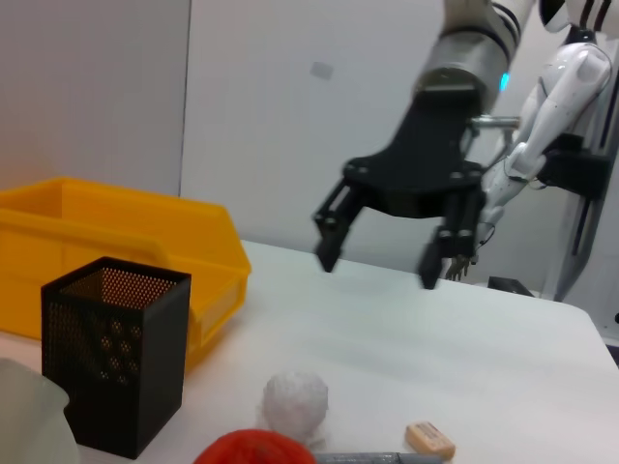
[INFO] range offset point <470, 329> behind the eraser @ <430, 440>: 249 millimeters.
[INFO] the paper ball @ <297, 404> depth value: 412 millimeters.
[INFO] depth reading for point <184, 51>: 851 millimeters.
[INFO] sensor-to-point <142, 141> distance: 790 millimeters.
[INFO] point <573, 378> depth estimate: 593 millimeters.
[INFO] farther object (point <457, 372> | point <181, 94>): Point <181, 94>.
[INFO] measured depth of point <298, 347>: 582 millimeters.
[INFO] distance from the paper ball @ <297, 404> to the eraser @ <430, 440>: 103 millimeters.
